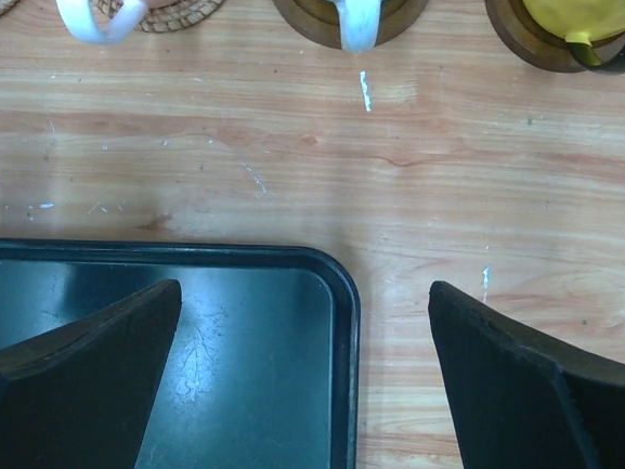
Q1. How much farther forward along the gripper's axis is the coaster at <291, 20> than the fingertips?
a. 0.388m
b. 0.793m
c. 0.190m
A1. c.

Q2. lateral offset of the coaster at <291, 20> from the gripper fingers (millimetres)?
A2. left 12mm

